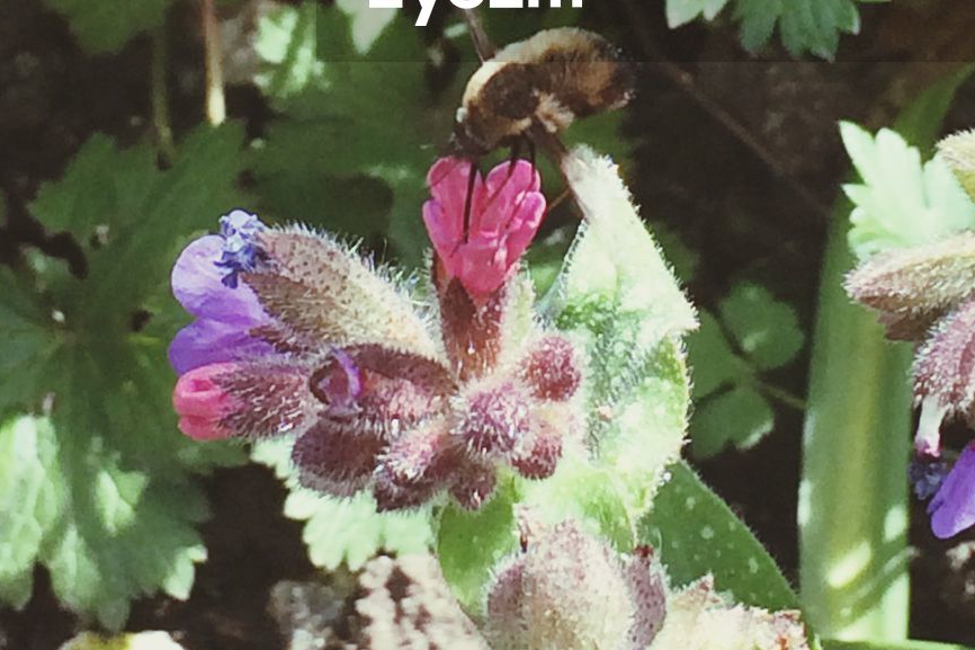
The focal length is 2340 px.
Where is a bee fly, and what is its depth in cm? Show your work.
Location: (538, 94)
Edge pixels: (454, 144), (616, 47)
Span in the image = sqrt((616 - 454)^2 + (144 - 47)^2) = 189 px
Actual span ≈ 1.3 cm
Depth = focal length * actual span / span in the image = 2340 * 1.3 / 189 = 16.1 cm
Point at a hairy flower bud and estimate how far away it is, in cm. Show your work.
Location: (333, 294)
Edge pixels: (261, 255), (430, 341)
Span in the image = sqrt((430 - 261)^2 + (341 - 255)^2) = 190 px
Actual span ≈ 1.2 cm
Depth = focal length * actual span / span in the image = 2340 * 1.2 / 190 = 14.8 cm
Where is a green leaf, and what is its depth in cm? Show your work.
Location: (624, 336)
Edge pixels: (598, 157), (644, 508)
Span in the image = sqrt((644 - 598)^2 + (508 - 157)^2) = 354 px
Actual span ≈ 2.3 cm
Depth = focal length * actual span / span in the image = 2340 * 2.3 / 354 = 15.2 cm
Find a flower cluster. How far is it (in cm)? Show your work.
Location: (381, 348)
Edge pixels: (176, 337), (580, 363)
Span in the image = sqrt((580 - 176)^2 + (363 - 337)^2) = 405 px
Actual span ≈ 2.5 cm
Depth = focal length * actual span / span in the image = 2340 * 2.5 / 405 = 14.4 cm
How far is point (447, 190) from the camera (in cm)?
14.5
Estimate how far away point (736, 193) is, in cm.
20.2
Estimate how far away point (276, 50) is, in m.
0.195
